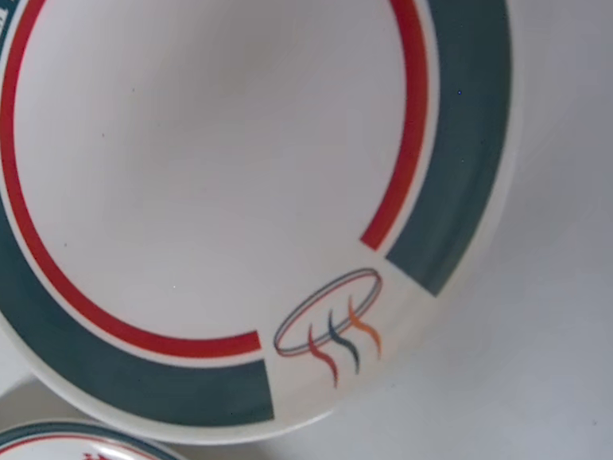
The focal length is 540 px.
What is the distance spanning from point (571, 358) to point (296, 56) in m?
0.104

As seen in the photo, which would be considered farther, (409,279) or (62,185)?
(62,185)

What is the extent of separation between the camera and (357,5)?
0.166m

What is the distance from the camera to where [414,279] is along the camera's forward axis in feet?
0.501

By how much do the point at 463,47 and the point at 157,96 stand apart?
90mm

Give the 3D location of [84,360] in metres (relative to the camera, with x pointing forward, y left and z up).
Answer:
(0.167, 0.074, -0.041)

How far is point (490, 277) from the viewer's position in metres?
0.161

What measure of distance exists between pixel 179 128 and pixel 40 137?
2.21 inches

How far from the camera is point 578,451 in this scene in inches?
6.19

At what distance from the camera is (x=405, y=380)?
6.45 inches

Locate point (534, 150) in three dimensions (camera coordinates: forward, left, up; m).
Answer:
(0.159, -0.054, 0.019)

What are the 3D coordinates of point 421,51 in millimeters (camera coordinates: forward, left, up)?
(155, -27, 44)

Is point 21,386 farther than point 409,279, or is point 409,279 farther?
point 21,386

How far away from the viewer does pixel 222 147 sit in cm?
17.2

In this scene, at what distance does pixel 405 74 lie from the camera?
16.3cm

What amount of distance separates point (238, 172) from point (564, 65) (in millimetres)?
86

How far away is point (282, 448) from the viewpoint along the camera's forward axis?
0.558ft

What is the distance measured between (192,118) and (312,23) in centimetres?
4.5

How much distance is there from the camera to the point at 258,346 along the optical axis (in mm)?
167

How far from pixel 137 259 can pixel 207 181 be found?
0.036 m

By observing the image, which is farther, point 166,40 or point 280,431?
point 166,40
